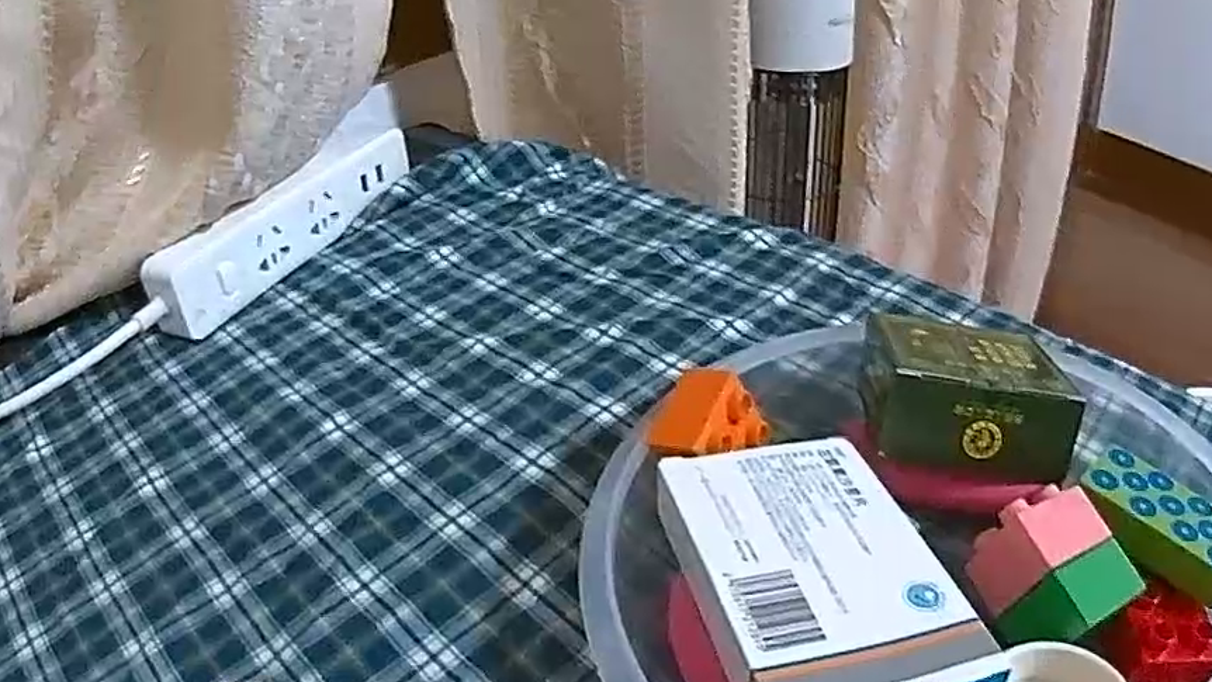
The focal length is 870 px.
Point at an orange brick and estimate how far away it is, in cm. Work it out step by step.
Position in the image: (710, 415)
Edges: (651, 419), (754, 403)
Size in pixels = sqrt((754 - 651)^2 + (419 - 403)^2) = 104 px
Real size: about 3.3 cm
Depth = focal length * real size / size in pixels = 870 * 3.3 / 104 = 27.6 cm
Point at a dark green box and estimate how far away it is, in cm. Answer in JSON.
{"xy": [959, 397], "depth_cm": 24.5}
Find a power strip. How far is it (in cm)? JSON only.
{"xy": [218, 269], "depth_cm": 40.7}
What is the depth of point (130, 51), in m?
0.408
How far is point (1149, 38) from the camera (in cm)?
186.3
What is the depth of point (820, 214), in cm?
73.6
